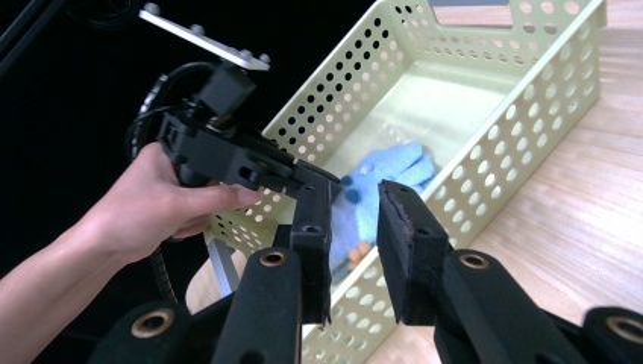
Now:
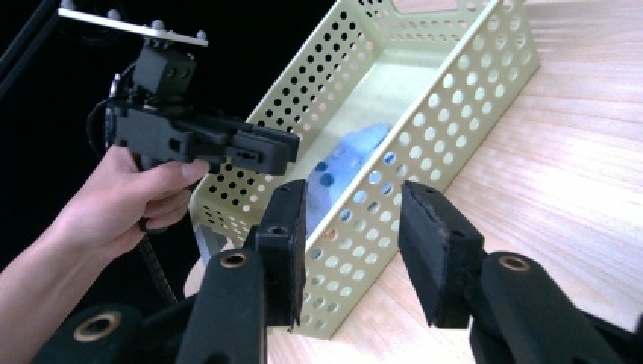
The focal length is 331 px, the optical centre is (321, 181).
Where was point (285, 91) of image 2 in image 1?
[310, 99]
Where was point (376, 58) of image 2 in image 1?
[406, 69]
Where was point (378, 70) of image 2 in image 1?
[407, 82]
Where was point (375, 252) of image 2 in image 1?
hidden
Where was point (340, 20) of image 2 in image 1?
[373, 27]
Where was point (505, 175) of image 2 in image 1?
[559, 215]
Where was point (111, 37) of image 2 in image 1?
[118, 21]
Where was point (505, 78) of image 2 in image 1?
[565, 109]
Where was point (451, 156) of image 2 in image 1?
[499, 190]
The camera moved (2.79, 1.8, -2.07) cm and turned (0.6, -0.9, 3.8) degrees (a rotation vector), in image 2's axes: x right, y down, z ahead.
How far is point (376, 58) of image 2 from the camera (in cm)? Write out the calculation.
Same point in image 1: (406, 69)
Lens distortion: small
Corrected for the turn = (406, 69) rotated by (-0.6, 0.9, -3.8) degrees = (404, 67)
Disparity in x = 404 - 376 = 28 px
Pixels from centre = 404 - 321 = 83 px
Depth = (focal length × move right - pixels from centre × move ahead) / disparity = (331 × 2.79 - 83 × (-2.07)) / 28 = (923.49 - (-171.81)) / 28 = 1095.3 / 28 = 39.1 cm
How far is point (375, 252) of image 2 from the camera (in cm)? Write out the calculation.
Same point in image 1: hidden, so can't triangulate
Depth by eye ≈ 23.3 cm
